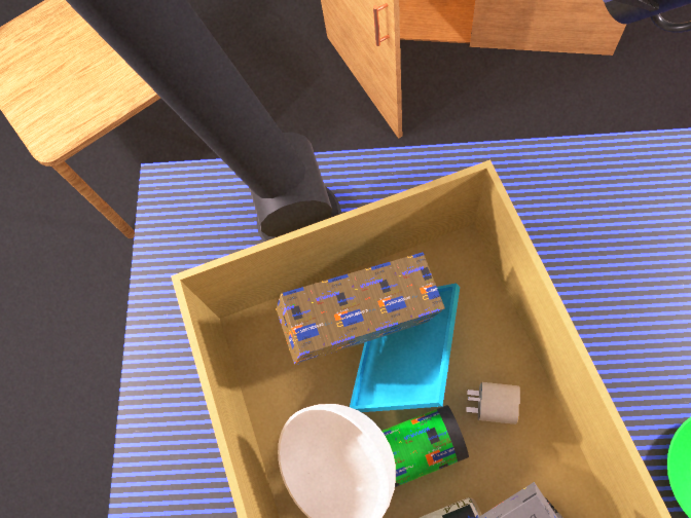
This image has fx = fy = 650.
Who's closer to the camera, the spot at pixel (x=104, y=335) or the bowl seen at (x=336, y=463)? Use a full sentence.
When the spot at pixel (x=104, y=335) and the bowl seen at (x=336, y=463) are compared by distance to the camera, the closer is the bowl seen at (x=336, y=463).
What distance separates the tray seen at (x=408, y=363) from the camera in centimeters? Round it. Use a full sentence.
The scene depth at the tray seen at (x=408, y=363) is 80cm.
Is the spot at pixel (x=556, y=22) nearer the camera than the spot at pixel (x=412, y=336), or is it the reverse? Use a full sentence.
Between the spot at pixel (x=556, y=22) and the spot at pixel (x=412, y=336), the one closer to the camera is the spot at pixel (x=412, y=336).
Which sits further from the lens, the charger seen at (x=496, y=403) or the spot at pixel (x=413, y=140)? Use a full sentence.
Of the spot at pixel (x=413, y=140) and the charger seen at (x=496, y=403), the camera is farther from the spot at pixel (x=413, y=140).
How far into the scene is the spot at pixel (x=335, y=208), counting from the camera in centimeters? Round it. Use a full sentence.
The range from the camera to the spot at pixel (x=335, y=208) is 92cm.
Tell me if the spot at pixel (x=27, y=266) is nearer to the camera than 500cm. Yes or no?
yes
